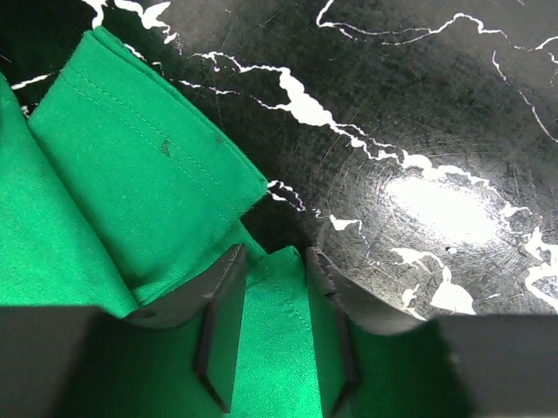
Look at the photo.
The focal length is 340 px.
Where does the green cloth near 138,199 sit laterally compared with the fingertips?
Left by 6.0 centimeters
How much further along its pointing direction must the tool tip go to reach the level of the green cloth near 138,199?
1.7 centimeters
